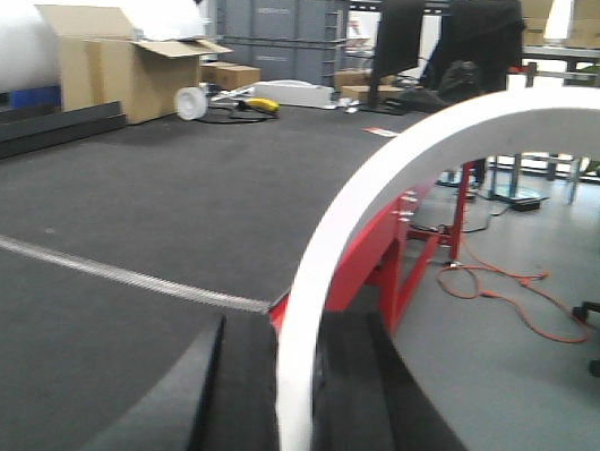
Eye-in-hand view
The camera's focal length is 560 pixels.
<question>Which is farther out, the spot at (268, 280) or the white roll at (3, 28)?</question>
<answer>The white roll at (3, 28)</answer>
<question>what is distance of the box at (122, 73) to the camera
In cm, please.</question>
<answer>179.1 centimetres</answer>
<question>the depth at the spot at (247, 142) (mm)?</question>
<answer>1675 millimetres</answer>
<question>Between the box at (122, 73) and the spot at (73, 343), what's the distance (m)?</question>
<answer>1.323 metres</answer>
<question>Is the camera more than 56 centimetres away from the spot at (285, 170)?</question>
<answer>Yep</answer>
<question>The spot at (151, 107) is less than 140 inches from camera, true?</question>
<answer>Yep</answer>
